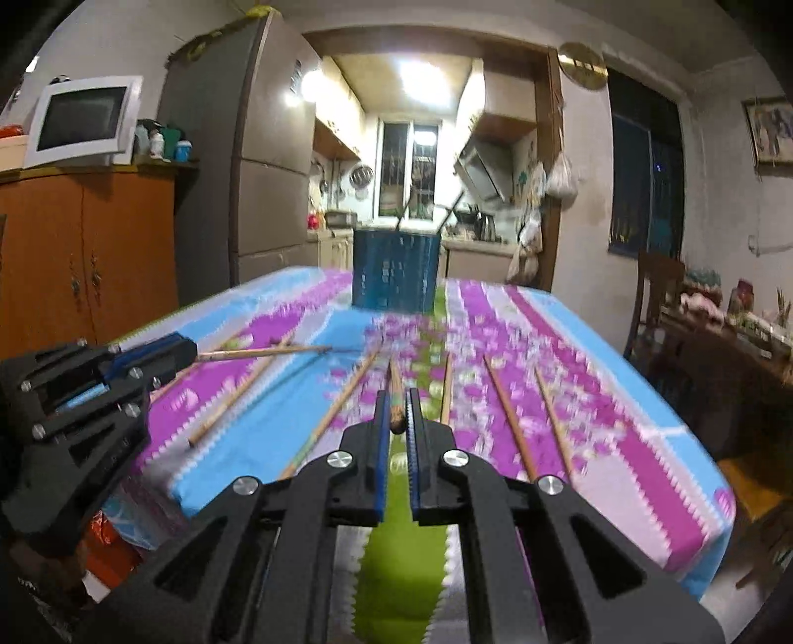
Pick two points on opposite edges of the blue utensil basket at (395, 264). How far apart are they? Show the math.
Actual size ~ 14.6 cm
Edge pixels: (353, 266), (436, 275)
Size in the image = sqrt((436 - 353)**2 + (275 - 266)**2) = 83 px
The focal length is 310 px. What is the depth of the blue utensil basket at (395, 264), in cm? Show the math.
Depth = focal length * actual size / size in the image = 310 * 14.6 / 83 = 54.5 cm
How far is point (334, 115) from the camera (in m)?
2.110
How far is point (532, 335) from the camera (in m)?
0.466
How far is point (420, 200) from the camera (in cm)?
364.8
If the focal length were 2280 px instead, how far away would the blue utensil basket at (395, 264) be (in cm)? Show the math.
Depth = focal length * actual size / size in the image = 2280 * 14.6 / 83 = 401.1 cm
